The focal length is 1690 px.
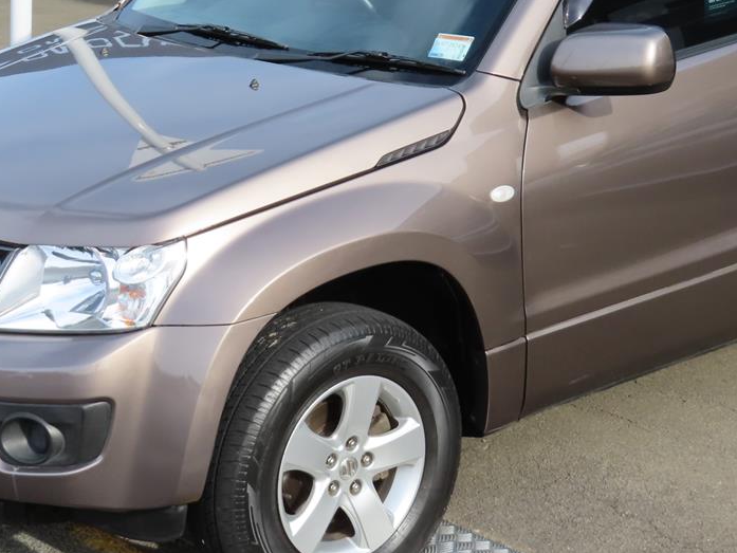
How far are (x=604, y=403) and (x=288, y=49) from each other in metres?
1.60

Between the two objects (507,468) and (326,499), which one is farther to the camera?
(507,468)

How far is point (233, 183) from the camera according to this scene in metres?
3.79

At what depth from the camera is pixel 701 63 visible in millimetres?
4622

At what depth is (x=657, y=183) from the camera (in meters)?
4.50

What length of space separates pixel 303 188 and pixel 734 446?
1.83 meters

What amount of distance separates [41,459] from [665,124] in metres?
1.88

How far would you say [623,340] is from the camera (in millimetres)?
4584

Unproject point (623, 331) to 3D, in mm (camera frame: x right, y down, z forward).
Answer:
(689, 149, 4568)

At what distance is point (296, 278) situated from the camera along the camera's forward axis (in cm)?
379

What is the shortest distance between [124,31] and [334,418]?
1588 mm

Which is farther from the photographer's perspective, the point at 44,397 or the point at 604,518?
the point at 604,518

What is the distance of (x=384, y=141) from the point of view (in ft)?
13.2

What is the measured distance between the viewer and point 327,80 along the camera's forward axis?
4.33 metres

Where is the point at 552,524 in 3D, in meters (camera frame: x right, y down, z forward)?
(0.49, 0.65, 4.48)

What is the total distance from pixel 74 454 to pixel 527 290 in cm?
124

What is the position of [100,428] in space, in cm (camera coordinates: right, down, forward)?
(-57, 33, 366)

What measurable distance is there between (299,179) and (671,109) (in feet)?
3.96

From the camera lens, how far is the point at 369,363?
13.0 ft

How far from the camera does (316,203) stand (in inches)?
152
